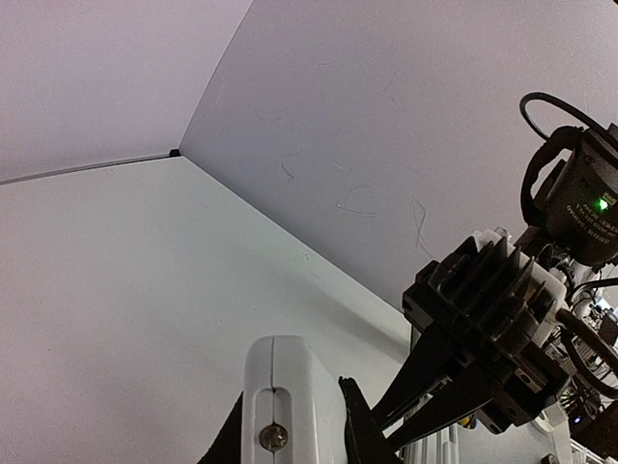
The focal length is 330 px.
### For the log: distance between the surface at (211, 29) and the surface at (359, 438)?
79.3 cm.

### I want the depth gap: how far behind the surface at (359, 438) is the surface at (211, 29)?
57.8 cm.

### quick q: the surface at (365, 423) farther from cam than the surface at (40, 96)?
Nope.

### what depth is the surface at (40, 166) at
46.7 cm.

